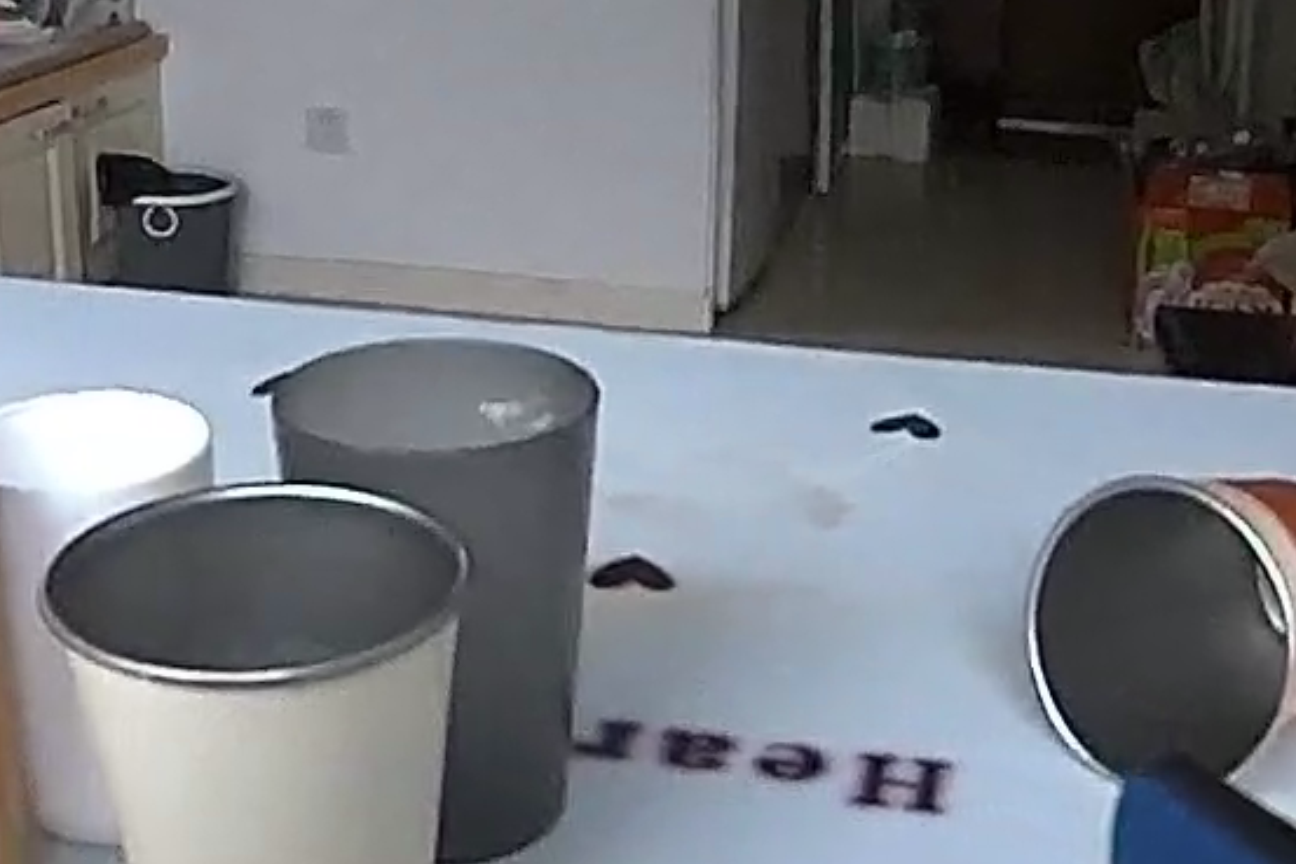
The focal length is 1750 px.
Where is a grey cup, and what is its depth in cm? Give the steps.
Location: (521, 633)
Edges: (404, 343), (571, 756)
Span in pixels = √((571 - 404)² + (756 - 343)²) = 445 px
Actual span ≈ 10.1 cm
Depth = focal length × actual span / span in pixels = 1750 × 10.1 / 445 = 39.7 cm
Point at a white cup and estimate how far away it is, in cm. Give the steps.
Location: (87, 567)
Edges: (93, 756), (441, 793)
Span in pixels = √((441 - 93)² + (793 - 756)²) = 350 px
Actual span ≈ 6.2 cm
Depth = focal length × actual span / span in pixels = 1750 × 6.2 / 350 = 31.0 cm
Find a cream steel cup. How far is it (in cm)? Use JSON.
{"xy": [256, 778], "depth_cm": 28.2}
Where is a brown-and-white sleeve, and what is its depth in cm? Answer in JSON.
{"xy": [1208, 619], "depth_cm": 38.3}
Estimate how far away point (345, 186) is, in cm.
303.4
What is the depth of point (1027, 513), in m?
0.56
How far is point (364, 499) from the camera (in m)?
0.33
